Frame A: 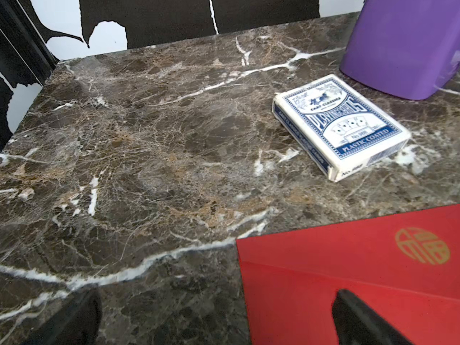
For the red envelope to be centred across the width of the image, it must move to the left.
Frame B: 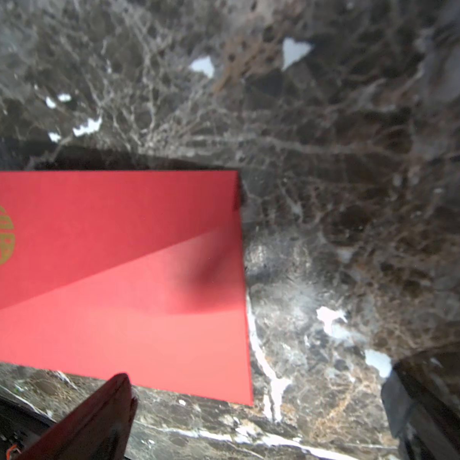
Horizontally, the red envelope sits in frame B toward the left.
